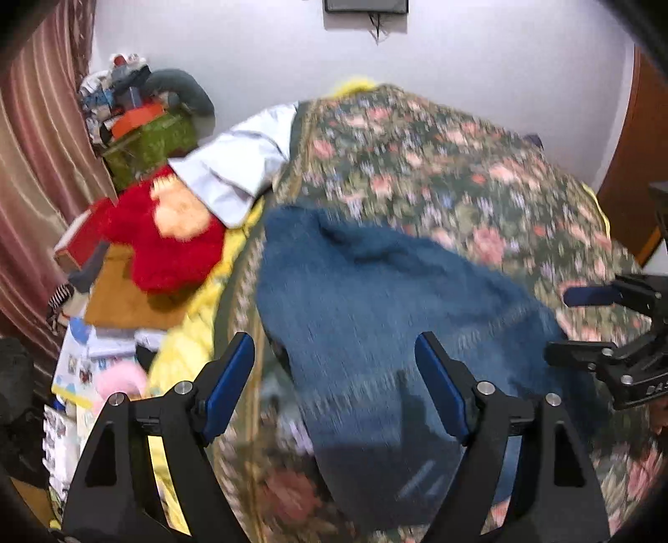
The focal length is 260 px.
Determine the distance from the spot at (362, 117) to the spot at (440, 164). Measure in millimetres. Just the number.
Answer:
239
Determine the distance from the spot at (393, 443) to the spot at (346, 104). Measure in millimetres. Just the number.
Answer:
723
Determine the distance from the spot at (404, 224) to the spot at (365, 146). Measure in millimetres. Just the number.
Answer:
247
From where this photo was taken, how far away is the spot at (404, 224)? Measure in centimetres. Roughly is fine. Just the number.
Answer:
35
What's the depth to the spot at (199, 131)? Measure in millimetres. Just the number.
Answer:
1312
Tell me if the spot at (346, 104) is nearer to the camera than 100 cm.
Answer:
yes
